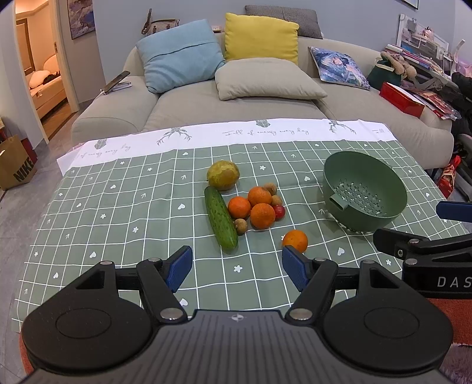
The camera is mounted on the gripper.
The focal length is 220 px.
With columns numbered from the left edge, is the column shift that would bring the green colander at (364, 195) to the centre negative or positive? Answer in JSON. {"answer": "negative"}
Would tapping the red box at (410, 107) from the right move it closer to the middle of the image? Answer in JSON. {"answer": "yes"}
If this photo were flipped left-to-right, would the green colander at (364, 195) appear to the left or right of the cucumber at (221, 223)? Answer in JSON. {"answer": "left"}
